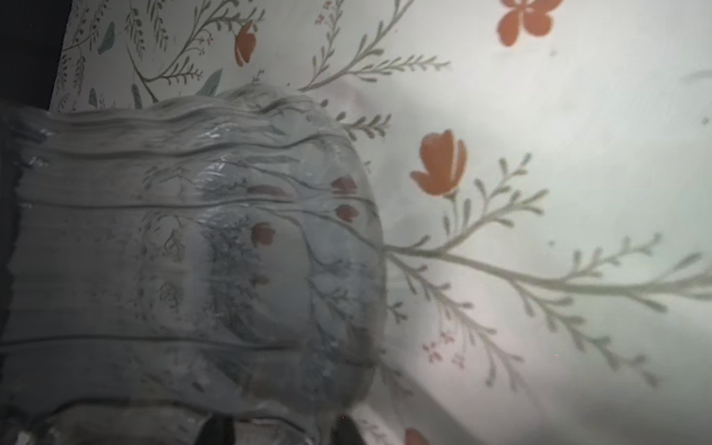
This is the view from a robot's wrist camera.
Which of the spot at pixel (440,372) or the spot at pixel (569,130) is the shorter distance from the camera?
the spot at pixel (569,130)

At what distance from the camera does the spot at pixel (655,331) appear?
0.104 metres

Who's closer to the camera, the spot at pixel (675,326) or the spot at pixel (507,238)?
the spot at pixel (675,326)

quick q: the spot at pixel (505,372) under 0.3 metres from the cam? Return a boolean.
true

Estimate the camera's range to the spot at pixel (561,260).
0.115 metres

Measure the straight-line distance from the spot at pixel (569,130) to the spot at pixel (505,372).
0.050 metres

